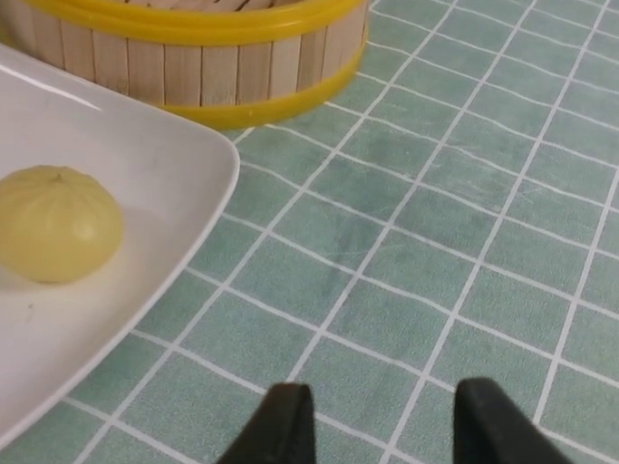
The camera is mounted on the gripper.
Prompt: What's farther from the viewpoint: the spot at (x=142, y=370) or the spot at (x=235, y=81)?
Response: It would be the spot at (x=235, y=81).

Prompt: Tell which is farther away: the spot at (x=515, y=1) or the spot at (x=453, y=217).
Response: The spot at (x=515, y=1) is further.

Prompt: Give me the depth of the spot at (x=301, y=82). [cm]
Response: That's 45.7 cm.

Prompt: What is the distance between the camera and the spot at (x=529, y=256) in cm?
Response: 40.3 cm.

